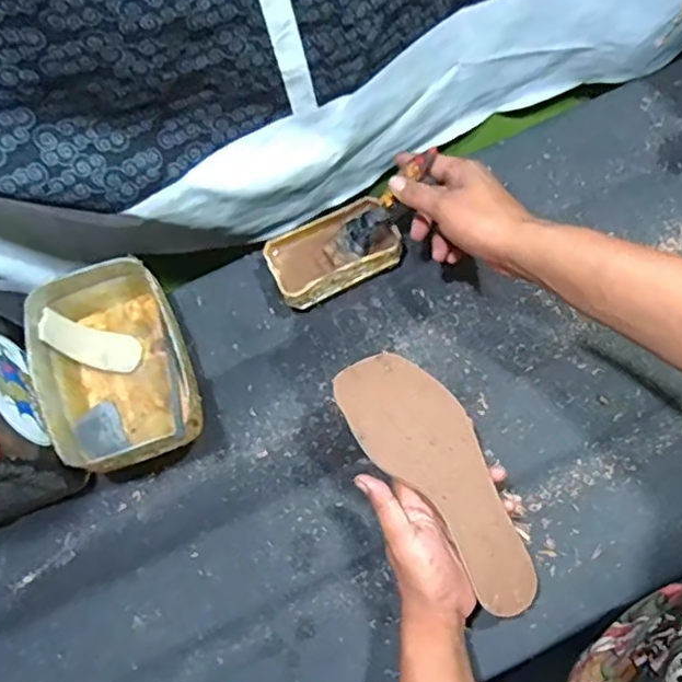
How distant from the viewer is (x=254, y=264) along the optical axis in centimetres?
66.9

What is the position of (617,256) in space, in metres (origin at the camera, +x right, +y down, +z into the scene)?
(0.200, -0.060, 0.452)

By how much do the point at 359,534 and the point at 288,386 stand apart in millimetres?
165

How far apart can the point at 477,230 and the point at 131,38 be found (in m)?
0.352

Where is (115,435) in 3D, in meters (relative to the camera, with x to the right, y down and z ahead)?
(-0.209, 0.091, 0.618)

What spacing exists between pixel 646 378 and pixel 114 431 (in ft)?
1.670

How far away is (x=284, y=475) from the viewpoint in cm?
62.0

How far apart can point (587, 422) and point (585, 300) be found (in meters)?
0.157

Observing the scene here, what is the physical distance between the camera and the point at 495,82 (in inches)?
37.09

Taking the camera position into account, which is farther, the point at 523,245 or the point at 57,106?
the point at 57,106

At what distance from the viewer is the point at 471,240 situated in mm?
519

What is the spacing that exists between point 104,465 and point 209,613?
0.526 feet

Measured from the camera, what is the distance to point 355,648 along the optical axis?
549 millimetres

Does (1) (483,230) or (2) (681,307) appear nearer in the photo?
(2) (681,307)

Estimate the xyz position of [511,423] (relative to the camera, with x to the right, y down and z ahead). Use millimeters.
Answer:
(164, 79, 593)

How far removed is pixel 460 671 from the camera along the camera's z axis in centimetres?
45.5

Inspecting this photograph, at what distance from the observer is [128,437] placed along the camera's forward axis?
61.9 cm

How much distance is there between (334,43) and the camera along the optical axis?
0.707m

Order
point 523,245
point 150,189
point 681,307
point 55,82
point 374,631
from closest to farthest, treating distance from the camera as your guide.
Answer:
point 681,307, point 523,245, point 374,631, point 55,82, point 150,189

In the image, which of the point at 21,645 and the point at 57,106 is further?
the point at 57,106

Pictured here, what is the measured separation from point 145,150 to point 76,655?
0.509 meters

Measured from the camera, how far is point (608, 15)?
2.803 ft

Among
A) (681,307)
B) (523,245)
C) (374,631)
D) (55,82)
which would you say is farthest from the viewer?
(55,82)
